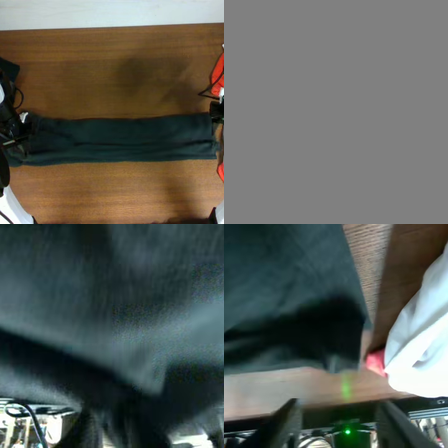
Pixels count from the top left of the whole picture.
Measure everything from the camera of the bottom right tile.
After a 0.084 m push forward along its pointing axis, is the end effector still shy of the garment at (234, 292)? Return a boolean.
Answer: False
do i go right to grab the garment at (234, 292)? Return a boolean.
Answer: False
